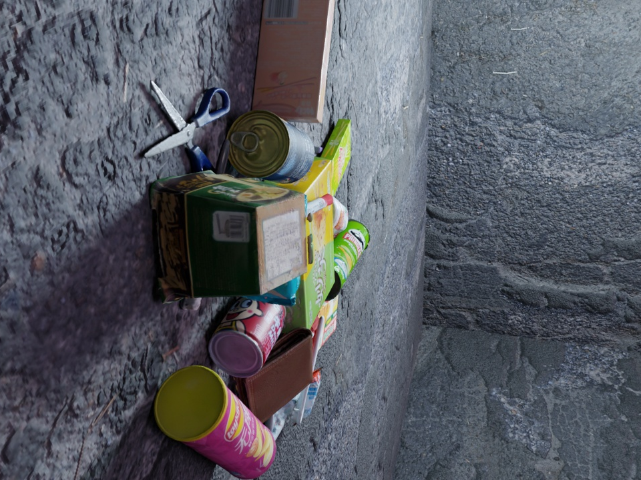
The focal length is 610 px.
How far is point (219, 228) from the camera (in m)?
0.51
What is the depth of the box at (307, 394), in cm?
95.6
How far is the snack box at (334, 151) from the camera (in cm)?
110.9
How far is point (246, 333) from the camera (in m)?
0.68
